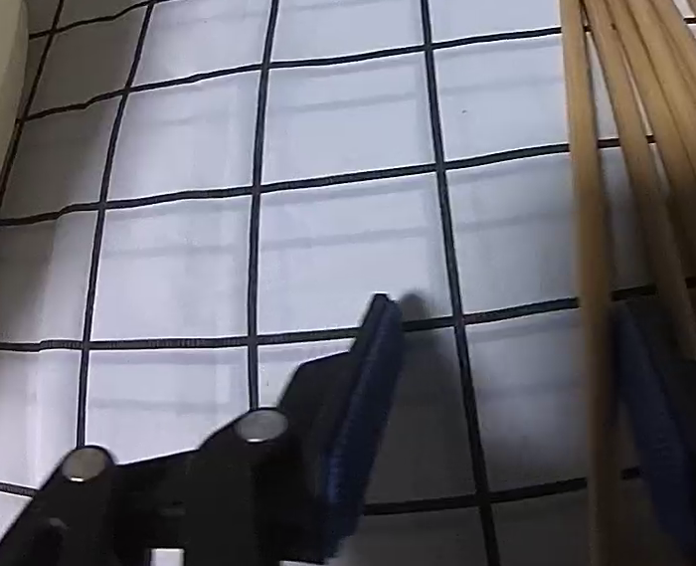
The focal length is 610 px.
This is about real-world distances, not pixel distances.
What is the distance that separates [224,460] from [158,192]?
0.10 metres

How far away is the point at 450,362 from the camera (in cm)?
12.9

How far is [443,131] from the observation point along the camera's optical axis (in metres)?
0.15

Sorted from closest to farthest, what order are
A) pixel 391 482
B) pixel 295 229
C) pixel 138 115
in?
pixel 391 482 → pixel 295 229 → pixel 138 115

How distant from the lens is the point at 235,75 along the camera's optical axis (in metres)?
0.17

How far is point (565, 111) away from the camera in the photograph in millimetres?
141

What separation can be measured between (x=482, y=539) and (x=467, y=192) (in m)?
0.08

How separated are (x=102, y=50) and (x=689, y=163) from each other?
184 millimetres

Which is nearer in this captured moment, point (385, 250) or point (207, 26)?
point (385, 250)

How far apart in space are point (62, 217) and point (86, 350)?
0.136 feet

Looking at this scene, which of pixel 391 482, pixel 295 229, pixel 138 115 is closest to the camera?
pixel 391 482

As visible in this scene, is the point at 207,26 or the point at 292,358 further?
the point at 207,26

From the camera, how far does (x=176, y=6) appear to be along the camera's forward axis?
0.611ft

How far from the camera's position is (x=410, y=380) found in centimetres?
12.9

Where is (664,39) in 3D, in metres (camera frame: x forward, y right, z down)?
(0.139, 0.084, -0.065)

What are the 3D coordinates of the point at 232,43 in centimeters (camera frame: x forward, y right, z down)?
(17.4, -3.8, -7.0)

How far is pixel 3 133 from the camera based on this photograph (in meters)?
0.17

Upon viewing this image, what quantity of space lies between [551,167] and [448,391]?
0.06m

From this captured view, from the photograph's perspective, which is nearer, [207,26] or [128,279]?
[128,279]

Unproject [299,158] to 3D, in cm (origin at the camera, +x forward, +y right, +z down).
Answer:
(15.4, -1.3, -3.1)

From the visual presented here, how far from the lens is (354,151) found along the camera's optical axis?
151 mm

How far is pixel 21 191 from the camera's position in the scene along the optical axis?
0.569 feet

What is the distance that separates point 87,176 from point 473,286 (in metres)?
0.12
